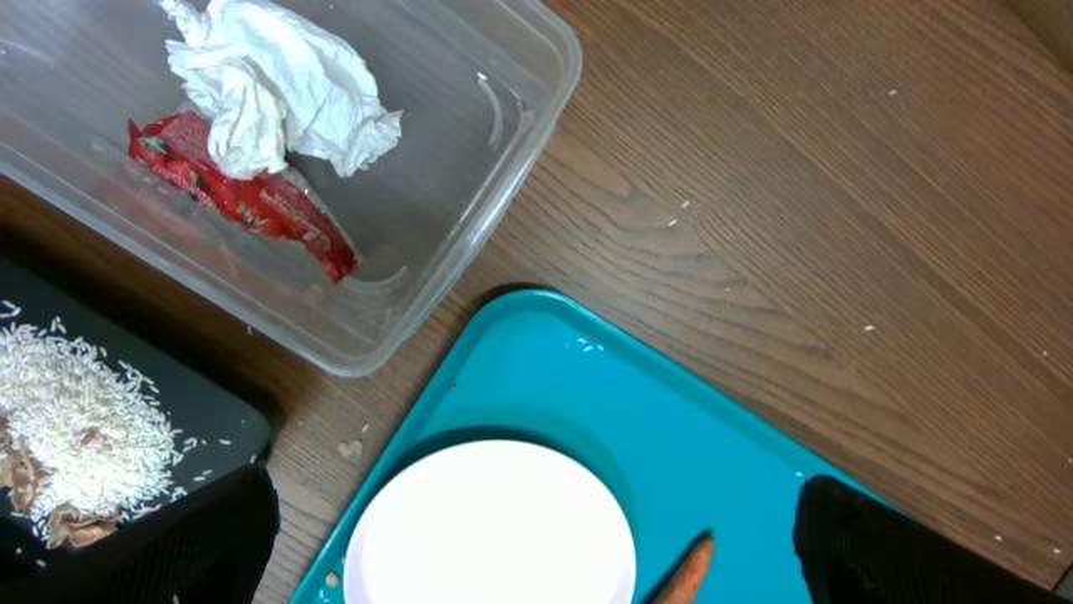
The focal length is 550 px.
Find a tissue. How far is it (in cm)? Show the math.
Location: (277, 81)
Edge pixels: (185, 89), (378, 89)
Span in pixels = 378 - 185 = 193 px
Real span ≈ 10.1 cm
Distance from the camera = focal length * real span / span in pixels = 550 * 10.1 / 193 = 28.8 cm
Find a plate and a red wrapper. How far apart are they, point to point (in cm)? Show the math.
Plate: at (493, 527), depth ≈ 36.1 cm
Red wrapper: at (265, 202), depth ≈ 29.3 cm
Gap across the image ≈ 23.5 cm
Depth gap = 36.1 - 29.3 = 6.8 cm
Total distance = sqrt(gap across the image^2 + depth gap^2) = sqrt(23.5^2 + 6.8^2) = 24.5 cm
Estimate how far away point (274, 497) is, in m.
0.095
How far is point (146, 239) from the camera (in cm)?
23.6
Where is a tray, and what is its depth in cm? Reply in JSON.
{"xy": [549, 380], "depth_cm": 35.9}
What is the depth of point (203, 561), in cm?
7.6
